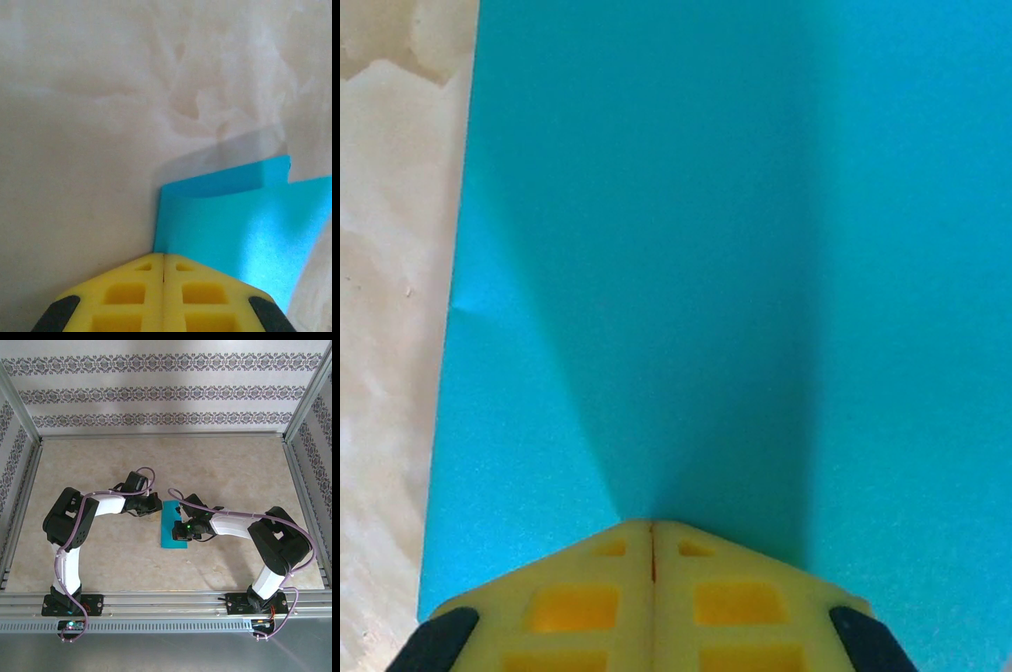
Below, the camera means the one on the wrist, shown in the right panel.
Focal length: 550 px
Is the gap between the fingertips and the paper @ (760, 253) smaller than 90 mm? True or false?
true
